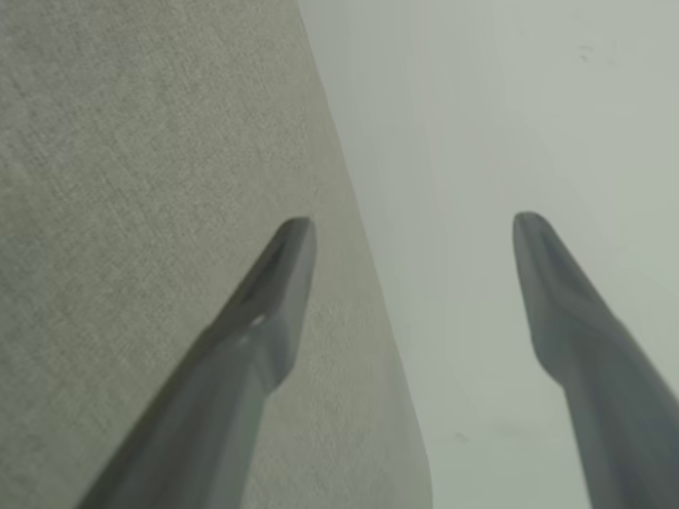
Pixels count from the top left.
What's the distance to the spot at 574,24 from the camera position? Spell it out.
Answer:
nineteen inches
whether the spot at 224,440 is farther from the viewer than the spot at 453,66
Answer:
no
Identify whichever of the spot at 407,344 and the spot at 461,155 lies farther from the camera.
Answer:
the spot at 407,344
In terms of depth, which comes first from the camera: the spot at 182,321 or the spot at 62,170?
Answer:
the spot at 62,170
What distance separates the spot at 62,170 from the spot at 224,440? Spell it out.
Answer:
five inches
